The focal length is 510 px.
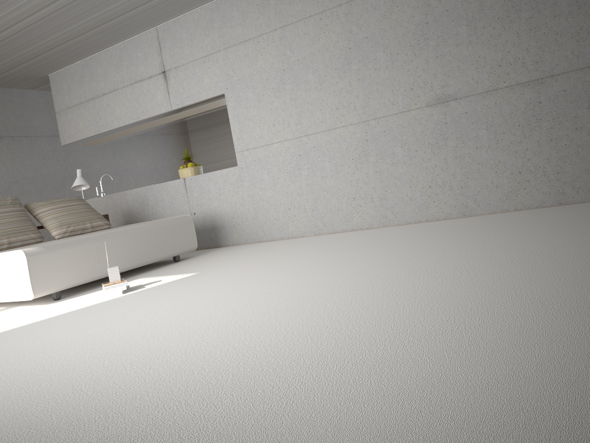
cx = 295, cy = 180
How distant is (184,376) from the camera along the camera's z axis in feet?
6.32

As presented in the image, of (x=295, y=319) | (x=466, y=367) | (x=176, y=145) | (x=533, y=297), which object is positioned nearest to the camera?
(x=466, y=367)

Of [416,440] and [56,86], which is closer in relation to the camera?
[416,440]

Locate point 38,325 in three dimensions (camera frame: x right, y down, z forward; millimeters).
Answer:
(-1792, 1011, 3557)

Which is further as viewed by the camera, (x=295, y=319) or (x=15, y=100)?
(x=15, y=100)

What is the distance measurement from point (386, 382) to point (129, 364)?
123 centimetres

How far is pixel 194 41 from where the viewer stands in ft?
22.1

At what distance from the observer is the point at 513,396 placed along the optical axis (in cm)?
131

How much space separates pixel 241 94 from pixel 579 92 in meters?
3.73

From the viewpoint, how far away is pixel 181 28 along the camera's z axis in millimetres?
6830

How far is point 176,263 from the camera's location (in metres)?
5.89

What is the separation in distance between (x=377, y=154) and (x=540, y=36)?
1926 mm

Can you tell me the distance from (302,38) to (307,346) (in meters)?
4.53

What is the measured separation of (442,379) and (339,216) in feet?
14.4

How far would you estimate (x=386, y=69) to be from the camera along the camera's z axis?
5.44 m

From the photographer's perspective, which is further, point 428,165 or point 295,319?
point 428,165

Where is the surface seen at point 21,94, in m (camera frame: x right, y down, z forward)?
(-4.75, -1.50, 8.83)

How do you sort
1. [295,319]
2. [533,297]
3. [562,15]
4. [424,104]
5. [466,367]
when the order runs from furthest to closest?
[424,104] > [562,15] > [295,319] > [533,297] > [466,367]

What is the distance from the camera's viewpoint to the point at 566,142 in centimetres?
465

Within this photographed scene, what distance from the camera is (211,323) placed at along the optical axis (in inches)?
105

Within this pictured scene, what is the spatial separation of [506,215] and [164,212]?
181 inches

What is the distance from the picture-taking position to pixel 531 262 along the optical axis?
2.72 m

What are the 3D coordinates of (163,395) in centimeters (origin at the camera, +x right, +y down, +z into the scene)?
(-46, 75, 177)
